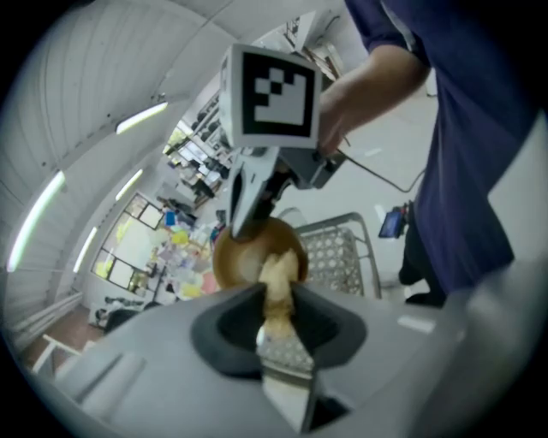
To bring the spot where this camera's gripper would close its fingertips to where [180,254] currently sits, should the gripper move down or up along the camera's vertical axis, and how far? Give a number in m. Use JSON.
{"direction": "down", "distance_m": 0.188}

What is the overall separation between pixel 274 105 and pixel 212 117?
3.796 metres

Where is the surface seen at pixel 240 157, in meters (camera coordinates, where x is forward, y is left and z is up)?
(0.140, 0.041, 0.071)

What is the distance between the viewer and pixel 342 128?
121mm

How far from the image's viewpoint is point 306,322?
0.246ft

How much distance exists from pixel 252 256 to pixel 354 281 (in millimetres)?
370

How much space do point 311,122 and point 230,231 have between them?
0.144 m

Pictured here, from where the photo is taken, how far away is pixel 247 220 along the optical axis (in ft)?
0.444

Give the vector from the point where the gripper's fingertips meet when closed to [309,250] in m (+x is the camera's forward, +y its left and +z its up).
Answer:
(0.395, -0.130, -0.076)

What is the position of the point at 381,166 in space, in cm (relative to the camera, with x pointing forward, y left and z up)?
(110.6, -114.4, 56.3)

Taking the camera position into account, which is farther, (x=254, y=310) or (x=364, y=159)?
(x=364, y=159)

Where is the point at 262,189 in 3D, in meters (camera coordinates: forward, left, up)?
(0.109, 0.011, 0.025)

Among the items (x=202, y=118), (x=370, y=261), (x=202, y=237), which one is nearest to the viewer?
(x=370, y=261)

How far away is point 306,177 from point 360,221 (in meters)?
0.448

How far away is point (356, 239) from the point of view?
0.432m

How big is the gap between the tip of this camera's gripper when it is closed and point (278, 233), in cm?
6.3

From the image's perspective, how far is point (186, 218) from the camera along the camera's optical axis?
2.355 m

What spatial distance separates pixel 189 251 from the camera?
2.612ft

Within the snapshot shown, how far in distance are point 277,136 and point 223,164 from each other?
12.442 ft

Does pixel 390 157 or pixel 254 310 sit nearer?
pixel 254 310

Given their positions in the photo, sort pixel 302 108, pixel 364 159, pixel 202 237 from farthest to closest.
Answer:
pixel 364 159
pixel 202 237
pixel 302 108

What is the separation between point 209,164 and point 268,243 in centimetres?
379.7

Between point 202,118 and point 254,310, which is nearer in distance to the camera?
point 254,310

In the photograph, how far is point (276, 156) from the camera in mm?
84

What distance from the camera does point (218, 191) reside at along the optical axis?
12.969 feet

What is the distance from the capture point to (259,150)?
0.097 meters

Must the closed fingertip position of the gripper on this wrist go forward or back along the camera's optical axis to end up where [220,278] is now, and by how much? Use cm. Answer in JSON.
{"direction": "forward", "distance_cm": 3.5}
